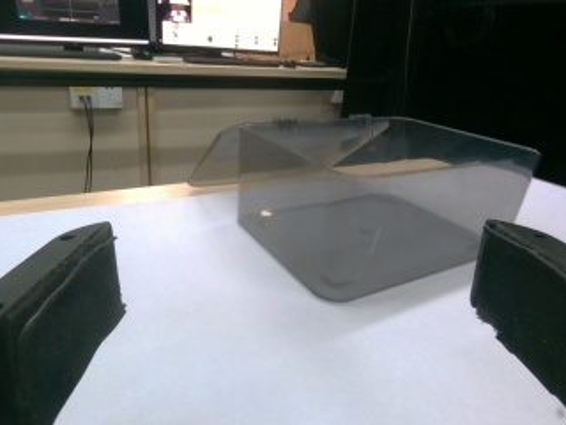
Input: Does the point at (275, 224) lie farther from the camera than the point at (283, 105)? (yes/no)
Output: No
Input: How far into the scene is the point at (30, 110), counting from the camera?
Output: Roughly 120 cm
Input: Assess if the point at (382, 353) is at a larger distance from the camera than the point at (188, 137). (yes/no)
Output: No
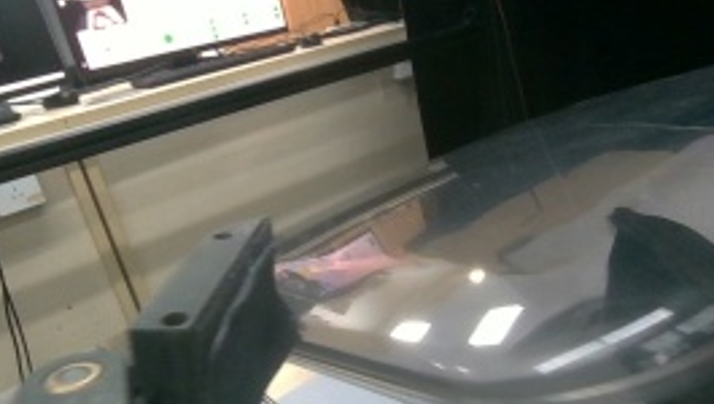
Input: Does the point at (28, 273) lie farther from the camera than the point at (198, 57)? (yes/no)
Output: No
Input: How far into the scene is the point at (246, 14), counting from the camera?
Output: Roughly 172 cm
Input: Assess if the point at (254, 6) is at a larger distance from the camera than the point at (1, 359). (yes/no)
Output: Yes
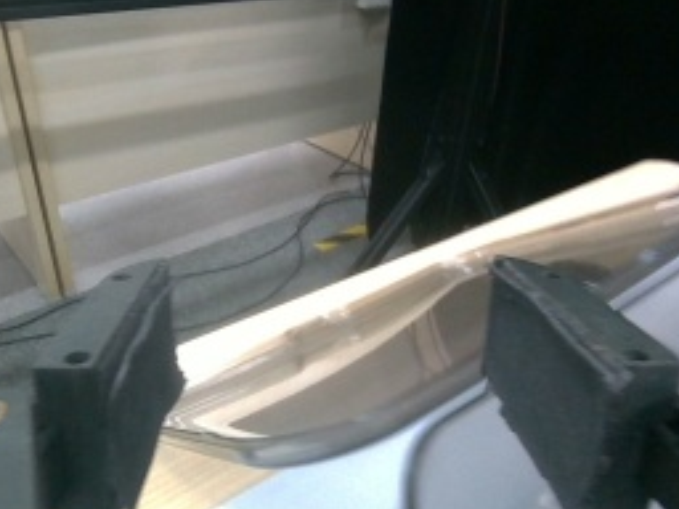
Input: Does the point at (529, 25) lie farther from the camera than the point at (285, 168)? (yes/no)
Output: No
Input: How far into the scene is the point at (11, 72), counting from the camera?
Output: Roughly 104 cm
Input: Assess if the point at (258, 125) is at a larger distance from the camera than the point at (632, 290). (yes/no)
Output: Yes
